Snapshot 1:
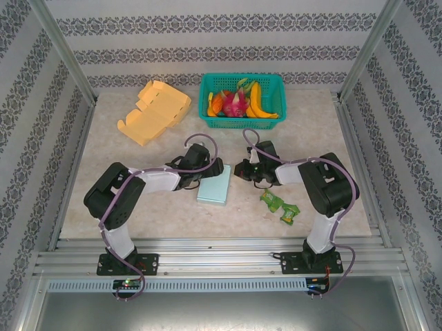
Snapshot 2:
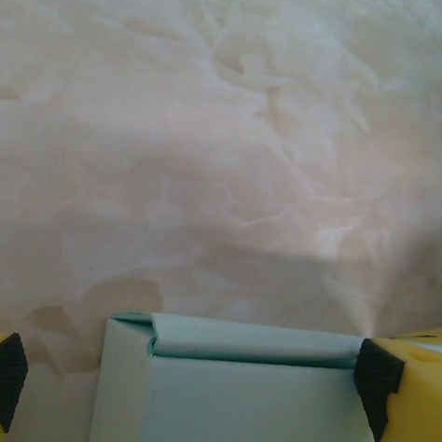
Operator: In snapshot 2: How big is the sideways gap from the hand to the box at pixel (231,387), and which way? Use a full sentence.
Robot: The left/right displacement of the box at pixel (231,387) relative to the tool tip is 0.9 centimetres right.
